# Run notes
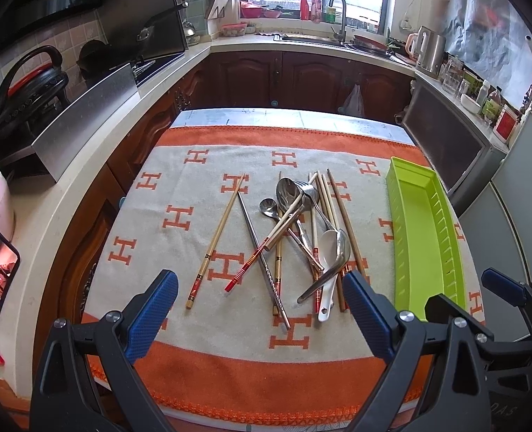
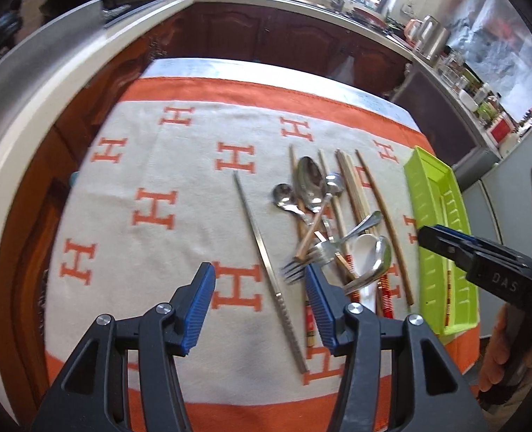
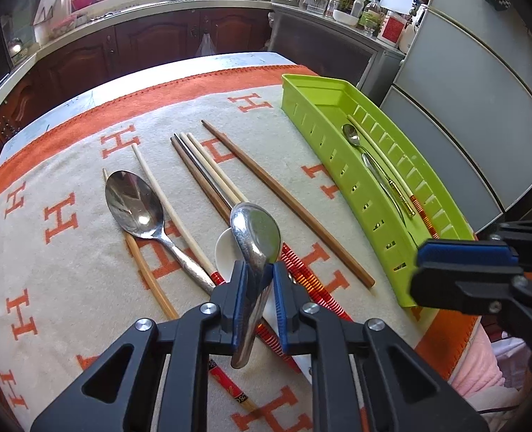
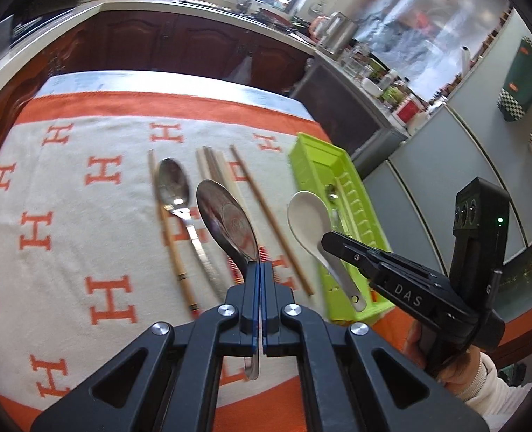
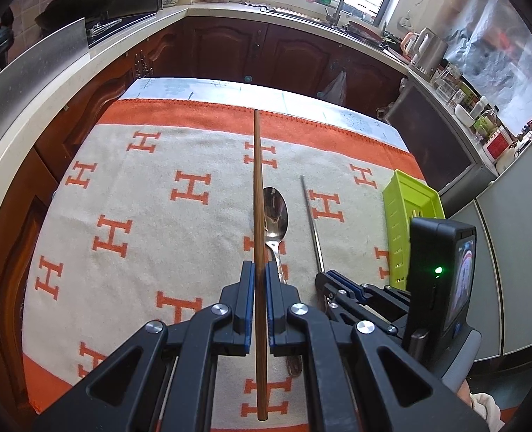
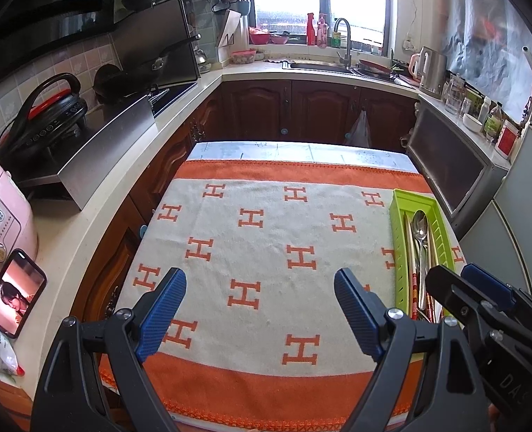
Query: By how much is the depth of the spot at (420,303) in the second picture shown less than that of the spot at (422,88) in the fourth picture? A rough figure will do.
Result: 47 cm
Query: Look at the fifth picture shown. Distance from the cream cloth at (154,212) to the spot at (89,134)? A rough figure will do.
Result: 21 cm
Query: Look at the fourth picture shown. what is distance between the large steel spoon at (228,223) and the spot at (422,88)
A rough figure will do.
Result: 112 cm
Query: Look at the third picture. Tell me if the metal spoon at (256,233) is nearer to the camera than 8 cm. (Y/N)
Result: N
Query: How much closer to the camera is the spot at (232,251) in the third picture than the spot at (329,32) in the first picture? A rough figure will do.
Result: 86 cm
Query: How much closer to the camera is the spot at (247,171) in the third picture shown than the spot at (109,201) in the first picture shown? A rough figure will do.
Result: 17 cm
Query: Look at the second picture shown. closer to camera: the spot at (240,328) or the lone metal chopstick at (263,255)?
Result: The spot at (240,328)
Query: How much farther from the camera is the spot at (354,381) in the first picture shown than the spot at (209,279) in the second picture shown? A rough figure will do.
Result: 8 cm
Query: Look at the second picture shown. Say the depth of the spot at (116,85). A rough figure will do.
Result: 30 cm
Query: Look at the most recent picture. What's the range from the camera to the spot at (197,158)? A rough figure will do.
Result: 55 cm
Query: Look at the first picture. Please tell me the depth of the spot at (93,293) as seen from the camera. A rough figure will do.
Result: 24 cm
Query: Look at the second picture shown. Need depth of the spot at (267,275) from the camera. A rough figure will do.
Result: 20 cm
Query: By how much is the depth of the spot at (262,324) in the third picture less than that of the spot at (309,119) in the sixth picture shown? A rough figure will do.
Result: 92 cm
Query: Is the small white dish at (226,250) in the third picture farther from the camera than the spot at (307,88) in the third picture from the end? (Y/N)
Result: N
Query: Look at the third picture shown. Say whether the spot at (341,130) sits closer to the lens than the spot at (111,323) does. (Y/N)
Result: N
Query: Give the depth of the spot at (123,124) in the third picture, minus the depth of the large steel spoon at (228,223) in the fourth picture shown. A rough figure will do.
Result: 7 cm
